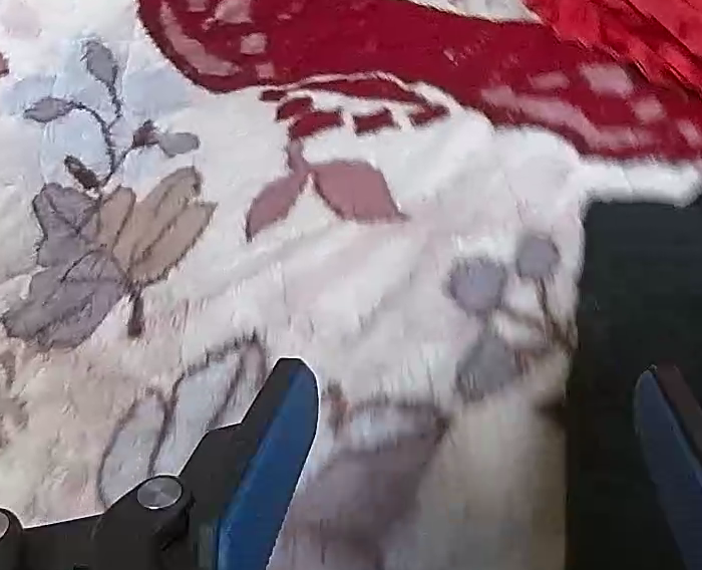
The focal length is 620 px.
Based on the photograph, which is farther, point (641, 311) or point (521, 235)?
point (521, 235)

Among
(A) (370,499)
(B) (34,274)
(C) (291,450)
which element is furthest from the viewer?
(B) (34,274)

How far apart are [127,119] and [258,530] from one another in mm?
329

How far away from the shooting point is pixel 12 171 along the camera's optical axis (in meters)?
0.316

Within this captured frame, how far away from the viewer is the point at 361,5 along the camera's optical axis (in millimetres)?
401

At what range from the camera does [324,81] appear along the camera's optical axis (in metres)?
0.359

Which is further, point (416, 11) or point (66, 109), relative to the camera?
point (416, 11)

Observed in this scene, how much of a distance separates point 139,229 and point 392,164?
13.3cm

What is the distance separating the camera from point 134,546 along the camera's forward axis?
2.84 inches

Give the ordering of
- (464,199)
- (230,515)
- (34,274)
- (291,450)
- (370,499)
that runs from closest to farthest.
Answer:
(230,515) → (291,450) → (370,499) → (464,199) → (34,274)

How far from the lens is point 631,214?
184mm

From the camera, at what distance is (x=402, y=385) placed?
203 millimetres

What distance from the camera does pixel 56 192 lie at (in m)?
0.328

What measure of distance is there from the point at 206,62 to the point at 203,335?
21.6cm

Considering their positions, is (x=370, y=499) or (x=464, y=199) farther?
(x=464, y=199)

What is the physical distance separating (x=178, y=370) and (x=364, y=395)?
0.259ft

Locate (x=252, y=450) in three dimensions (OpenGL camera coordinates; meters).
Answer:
(-0.016, -0.025, -0.093)

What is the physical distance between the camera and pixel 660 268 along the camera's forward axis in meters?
0.167

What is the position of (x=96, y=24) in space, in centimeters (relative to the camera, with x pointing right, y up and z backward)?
(-17.2, 16.1, -35.3)

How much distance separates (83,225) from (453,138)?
208 millimetres

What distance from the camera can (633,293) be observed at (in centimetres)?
16.7

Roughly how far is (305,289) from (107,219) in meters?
0.144

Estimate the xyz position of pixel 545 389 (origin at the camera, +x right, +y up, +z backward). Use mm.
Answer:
(62, -35, -191)
